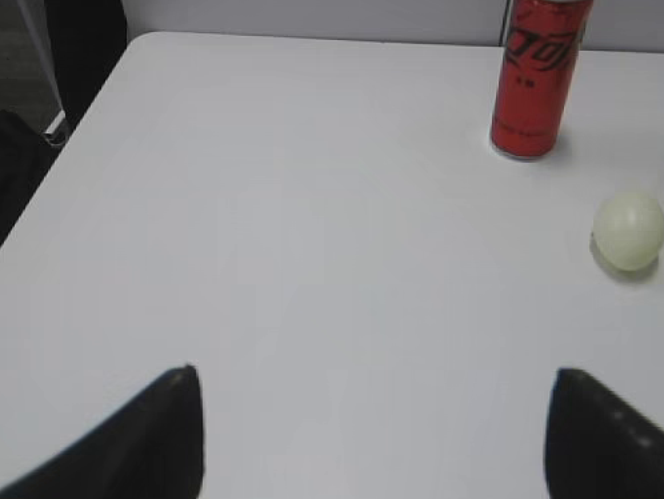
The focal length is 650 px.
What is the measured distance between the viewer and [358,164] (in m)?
0.54

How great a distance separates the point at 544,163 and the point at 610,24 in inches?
8.15

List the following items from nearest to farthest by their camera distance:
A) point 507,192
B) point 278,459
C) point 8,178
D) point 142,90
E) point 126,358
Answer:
point 278,459
point 126,358
point 507,192
point 142,90
point 8,178

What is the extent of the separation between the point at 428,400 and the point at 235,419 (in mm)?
115

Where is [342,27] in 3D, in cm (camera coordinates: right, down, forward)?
(1.1, -22.9, 67.5)

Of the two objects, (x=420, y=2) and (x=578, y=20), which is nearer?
(x=578, y=20)

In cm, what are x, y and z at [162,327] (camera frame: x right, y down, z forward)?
(-11.1, 5.1, 43.6)

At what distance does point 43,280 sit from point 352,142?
0.27m

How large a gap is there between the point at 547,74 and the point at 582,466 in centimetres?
42.7

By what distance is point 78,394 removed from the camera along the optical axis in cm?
40.4

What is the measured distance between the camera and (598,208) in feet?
1.51

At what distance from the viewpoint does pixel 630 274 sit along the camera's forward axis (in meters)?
0.45

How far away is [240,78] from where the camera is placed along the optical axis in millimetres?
639

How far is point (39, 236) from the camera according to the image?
49.8 cm

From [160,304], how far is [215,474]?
0.13m

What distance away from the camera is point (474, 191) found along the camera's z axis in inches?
20.32

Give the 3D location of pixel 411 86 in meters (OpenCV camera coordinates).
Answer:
(0.076, -0.156, 0.620)

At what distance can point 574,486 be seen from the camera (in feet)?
0.34

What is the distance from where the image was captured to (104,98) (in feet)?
2.04

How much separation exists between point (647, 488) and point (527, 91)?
45.1 cm

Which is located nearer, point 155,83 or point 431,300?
point 431,300

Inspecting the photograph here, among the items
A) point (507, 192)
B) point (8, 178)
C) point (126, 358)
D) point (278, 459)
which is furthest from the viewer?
point (8, 178)
